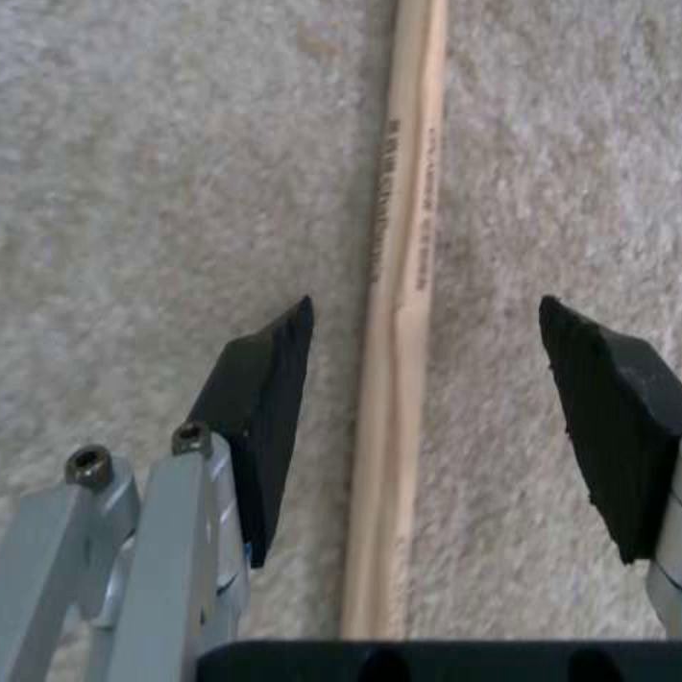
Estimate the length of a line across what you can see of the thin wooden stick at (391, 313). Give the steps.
Real size ≈ 1.7 cm
Edges: (366, 312), (430, 317)
Size in the image = √((430 - 366)² + (317 - 312)²) = 64 px
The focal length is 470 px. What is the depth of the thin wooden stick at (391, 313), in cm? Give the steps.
Distance from the camera = focal length × real size / size in the image = 470 × 1.7 / 64 = 12.5 cm
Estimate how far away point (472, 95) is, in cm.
14.3
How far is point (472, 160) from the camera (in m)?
0.141
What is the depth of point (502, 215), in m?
0.140
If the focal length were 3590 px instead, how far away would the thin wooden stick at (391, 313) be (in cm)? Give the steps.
Distance from the camera = focal length × real size / size in the image = 3590 × 1.7 / 64 = 95.4 cm
